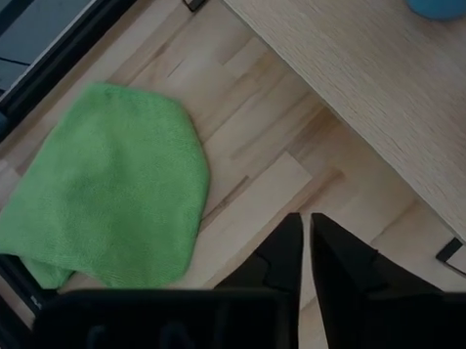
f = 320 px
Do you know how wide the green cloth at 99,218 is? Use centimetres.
20.6 cm
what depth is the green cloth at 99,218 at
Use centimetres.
31.9 cm
